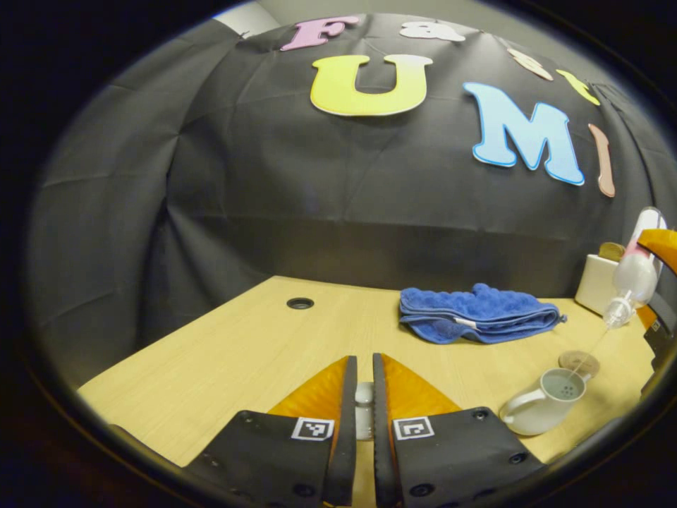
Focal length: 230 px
Checking: how far is point (371, 185) from my camera right now, in centimeters? Number only. -> 50.5
Report the depth value at the teapot lid at (364, 406). (Unit: centimeters) Number only. -> 8.2
Could you estimate how far the wooden table at (242, 352) is from the camera, in centimeters? Number only. -> 27.9
